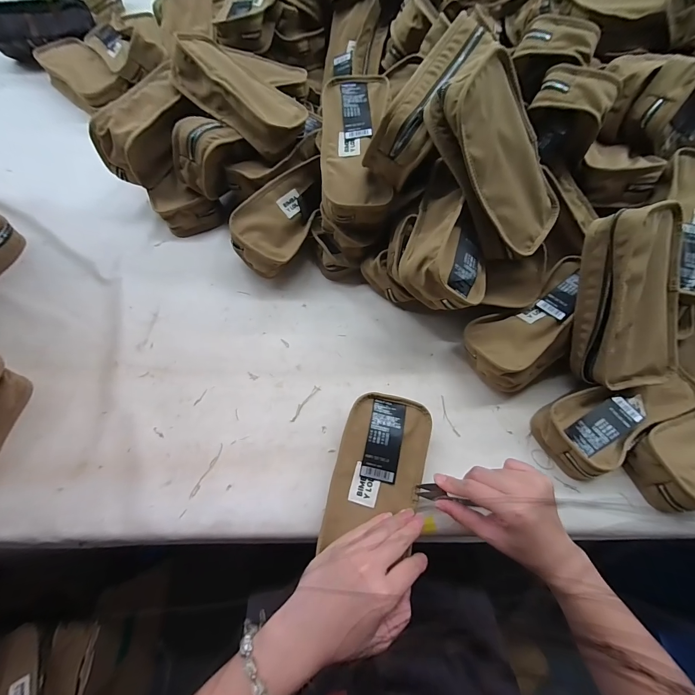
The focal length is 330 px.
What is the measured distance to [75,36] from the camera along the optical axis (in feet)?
2.105

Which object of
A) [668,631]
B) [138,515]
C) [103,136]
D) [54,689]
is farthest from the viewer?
[668,631]

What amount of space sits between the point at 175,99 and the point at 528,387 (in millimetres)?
612

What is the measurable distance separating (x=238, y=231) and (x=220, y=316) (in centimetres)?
11.7

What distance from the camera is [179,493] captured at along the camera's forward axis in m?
0.359

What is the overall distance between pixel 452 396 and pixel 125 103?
0.575 m

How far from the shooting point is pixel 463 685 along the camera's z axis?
0.399 m

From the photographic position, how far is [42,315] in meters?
0.442

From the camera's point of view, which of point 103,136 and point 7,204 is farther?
point 7,204

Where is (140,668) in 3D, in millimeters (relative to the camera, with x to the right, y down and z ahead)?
(-462, 719, 741)

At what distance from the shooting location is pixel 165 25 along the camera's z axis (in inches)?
24.77

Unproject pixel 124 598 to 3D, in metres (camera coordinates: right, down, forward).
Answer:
(-0.464, 0.522, 0.691)

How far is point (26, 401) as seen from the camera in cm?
39.1

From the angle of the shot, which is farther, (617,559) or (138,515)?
(617,559)

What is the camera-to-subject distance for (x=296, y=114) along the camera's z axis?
47.0 centimetres

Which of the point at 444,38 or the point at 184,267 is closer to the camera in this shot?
the point at 444,38

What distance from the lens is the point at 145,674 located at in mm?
750

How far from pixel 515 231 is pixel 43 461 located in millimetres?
579

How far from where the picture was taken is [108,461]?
36.9 centimetres

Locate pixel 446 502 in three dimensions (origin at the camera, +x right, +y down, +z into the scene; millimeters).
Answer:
(98, 154, 328)

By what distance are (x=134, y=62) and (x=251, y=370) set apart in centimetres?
59.2

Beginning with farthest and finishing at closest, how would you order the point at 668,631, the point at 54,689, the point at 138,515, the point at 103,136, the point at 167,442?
the point at 668,631 → the point at 54,689 → the point at 103,136 → the point at 167,442 → the point at 138,515

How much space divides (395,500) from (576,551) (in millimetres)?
173
